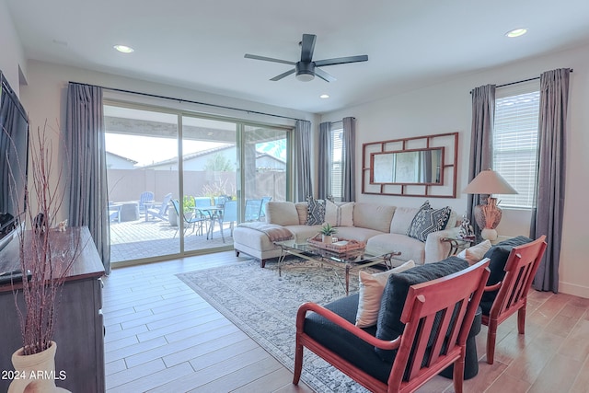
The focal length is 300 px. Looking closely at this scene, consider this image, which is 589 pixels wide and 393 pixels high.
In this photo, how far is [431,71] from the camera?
12.4 feet

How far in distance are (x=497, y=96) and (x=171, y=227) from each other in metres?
4.91

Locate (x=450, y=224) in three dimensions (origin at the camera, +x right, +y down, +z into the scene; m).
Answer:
(1.94, 0.34, 3.72)

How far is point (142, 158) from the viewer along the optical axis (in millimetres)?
4406

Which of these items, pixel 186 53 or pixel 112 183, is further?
pixel 112 183

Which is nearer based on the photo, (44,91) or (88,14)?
(88,14)

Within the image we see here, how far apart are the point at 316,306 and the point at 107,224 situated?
345 cm

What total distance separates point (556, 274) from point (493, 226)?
857 millimetres

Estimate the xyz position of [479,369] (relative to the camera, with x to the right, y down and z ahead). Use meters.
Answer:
(1.20, 1.12, 1.94)

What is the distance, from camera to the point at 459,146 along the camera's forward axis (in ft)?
13.2

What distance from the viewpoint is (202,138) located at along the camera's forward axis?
493 cm

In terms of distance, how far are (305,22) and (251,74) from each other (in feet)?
4.66

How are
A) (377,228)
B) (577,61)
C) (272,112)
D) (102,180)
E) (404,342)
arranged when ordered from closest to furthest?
(404,342) → (577,61) → (102,180) → (377,228) → (272,112)

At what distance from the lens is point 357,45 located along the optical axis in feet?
10.1

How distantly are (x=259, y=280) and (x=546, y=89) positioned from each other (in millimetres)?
3838

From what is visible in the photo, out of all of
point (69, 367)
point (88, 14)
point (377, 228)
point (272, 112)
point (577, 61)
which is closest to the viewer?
point (69, 367)

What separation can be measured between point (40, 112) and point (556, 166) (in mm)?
5838

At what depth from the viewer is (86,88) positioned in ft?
12.1

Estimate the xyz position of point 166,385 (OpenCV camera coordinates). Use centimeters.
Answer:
(-78, 114, 181)

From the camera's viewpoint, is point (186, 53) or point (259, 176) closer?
point (186, 53)

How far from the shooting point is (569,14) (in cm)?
246

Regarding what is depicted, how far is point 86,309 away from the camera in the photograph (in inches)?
58.6

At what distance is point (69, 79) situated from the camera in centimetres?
369
